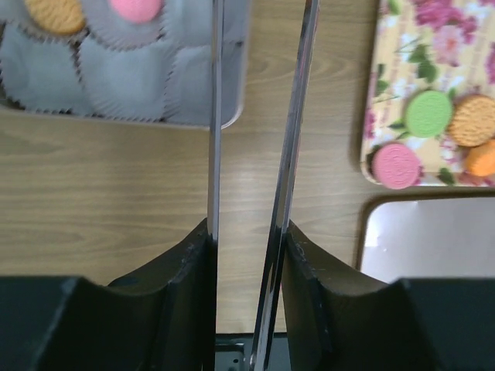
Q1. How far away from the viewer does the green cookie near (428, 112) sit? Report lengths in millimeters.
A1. Around 283 mm.

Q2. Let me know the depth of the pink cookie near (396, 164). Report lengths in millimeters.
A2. Approximately 291 mm.

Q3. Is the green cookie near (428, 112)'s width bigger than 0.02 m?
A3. Yes.

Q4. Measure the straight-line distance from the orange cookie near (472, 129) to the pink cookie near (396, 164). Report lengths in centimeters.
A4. Estimated: 7.9 cm.

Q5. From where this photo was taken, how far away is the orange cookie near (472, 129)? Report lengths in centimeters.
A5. Around 28.7 cm.

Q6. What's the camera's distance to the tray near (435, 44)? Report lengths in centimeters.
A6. Around 27.3 cm.

